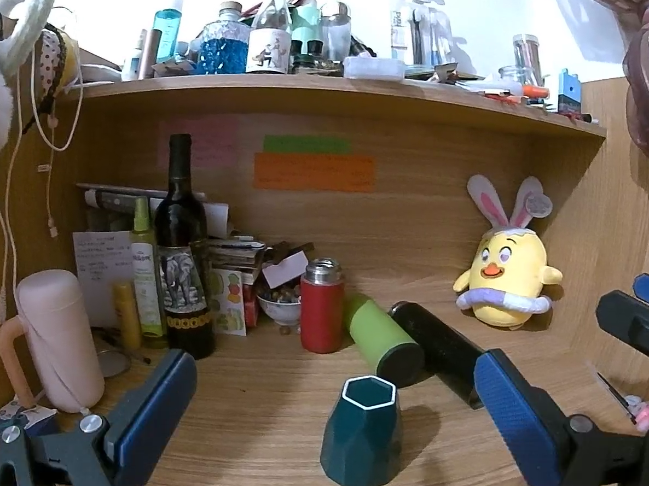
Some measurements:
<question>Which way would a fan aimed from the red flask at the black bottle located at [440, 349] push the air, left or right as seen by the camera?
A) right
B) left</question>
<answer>A</answer>
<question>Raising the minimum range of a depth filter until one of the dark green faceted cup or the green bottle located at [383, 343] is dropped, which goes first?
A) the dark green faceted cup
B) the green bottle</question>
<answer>A</answer>
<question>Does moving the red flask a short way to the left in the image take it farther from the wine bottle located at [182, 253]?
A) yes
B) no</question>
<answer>B</answer>
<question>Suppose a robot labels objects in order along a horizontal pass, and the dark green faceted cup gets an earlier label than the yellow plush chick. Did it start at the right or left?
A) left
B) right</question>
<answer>A</answer>
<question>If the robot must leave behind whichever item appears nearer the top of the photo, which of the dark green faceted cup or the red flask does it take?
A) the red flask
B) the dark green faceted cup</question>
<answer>B</answer>
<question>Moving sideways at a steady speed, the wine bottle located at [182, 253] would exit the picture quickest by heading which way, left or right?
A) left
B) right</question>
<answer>A</answer>
